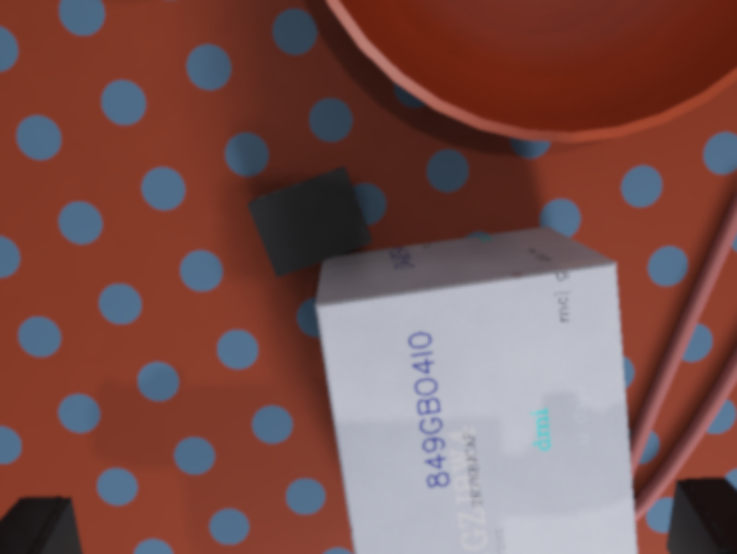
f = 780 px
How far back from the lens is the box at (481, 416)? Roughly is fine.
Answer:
around 0.23 meters
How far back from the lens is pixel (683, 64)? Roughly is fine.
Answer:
around 0.25 meters
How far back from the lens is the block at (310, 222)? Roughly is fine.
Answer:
around 0.27 meters
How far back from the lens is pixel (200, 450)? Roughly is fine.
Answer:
around 0.31 meters
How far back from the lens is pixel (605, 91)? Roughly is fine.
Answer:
around 0.26 meters
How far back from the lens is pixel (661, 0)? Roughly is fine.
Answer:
around 0.27 meters
